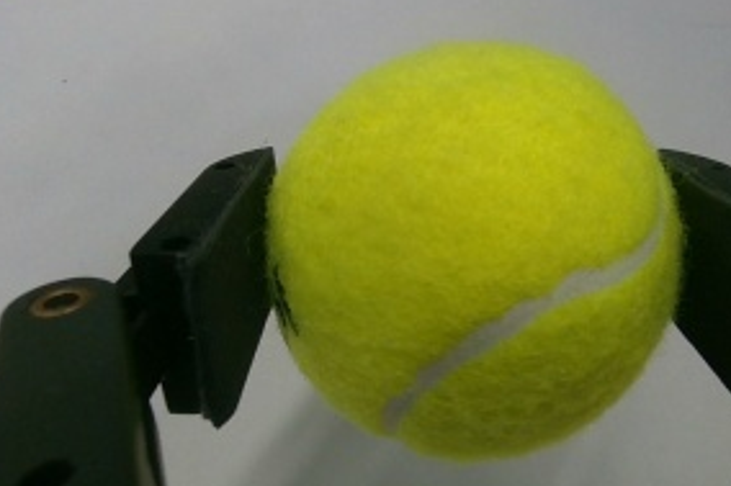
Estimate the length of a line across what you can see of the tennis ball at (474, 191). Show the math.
Actual size ≈ 5.2 cm
Opposite edges: (474, 45), (474, 459)
Apparent size = 459 − 45 = 414 px
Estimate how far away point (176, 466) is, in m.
0.142
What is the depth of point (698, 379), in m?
0.176
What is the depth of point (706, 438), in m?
0.168
